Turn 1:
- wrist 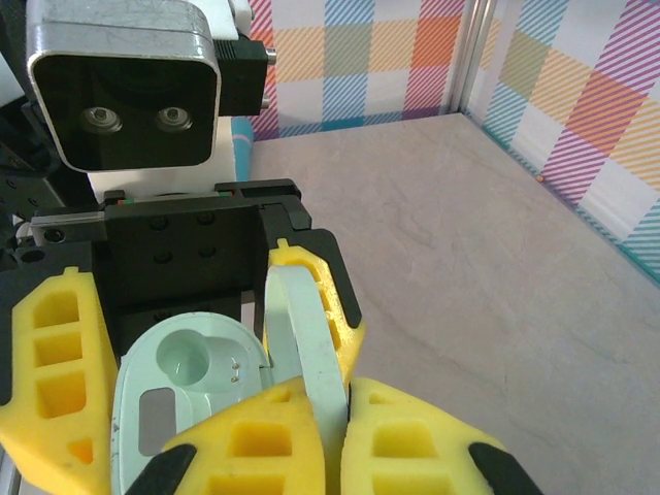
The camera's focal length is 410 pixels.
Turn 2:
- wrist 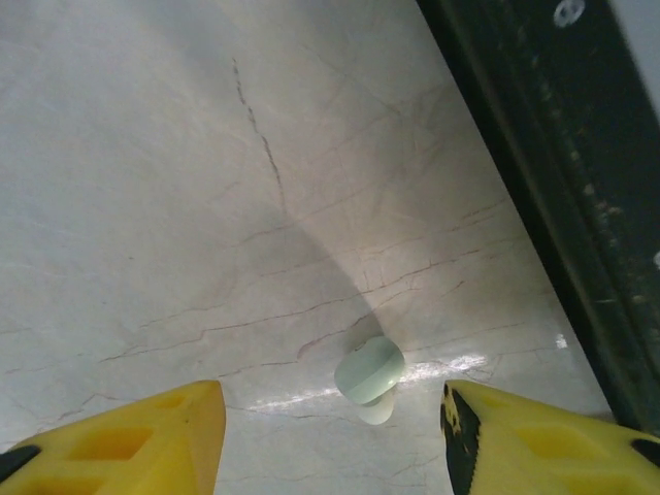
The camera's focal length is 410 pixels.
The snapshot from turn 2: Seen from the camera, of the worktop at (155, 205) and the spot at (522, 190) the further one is the worktop at (155, 205).
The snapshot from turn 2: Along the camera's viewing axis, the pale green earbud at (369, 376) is 11.0 centimetres out.
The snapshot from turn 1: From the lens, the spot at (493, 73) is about 74.5 centimetres away.
